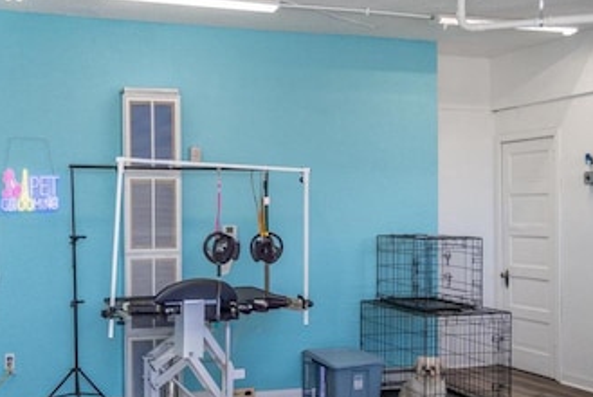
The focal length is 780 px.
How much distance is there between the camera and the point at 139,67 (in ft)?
19.4

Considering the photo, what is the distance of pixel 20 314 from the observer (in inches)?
218

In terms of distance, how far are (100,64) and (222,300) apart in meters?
2.36

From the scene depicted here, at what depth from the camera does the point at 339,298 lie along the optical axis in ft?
21.3

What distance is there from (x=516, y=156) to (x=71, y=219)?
13.8 ft

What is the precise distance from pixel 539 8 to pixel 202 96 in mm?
2527

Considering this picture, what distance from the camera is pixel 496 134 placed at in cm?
778

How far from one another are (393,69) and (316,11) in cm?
120

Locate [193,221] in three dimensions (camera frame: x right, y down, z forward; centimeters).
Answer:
(-79, 17, 599)

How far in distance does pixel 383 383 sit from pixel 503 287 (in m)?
1.82

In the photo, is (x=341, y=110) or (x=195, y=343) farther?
(x=341, y=110)

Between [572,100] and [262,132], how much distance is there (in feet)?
8.86

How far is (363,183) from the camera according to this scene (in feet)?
21.7

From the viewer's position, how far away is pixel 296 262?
249 inches

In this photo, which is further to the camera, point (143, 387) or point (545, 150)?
point (545, 150)

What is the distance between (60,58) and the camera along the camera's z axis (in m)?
5.71

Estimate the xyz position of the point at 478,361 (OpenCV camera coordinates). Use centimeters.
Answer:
(172, 155, 748)

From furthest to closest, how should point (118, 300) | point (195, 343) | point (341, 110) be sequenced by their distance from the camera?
point (341, 110) > point (118, 300) > point (195, 343)

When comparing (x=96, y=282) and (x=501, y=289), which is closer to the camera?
(x=96, y=282)

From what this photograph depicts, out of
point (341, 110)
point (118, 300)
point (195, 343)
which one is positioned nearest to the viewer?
point (195, 343)

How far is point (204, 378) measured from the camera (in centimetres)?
447

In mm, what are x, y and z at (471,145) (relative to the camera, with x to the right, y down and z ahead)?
(1704, -517, 7780)

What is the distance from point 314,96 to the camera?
21.2 ft
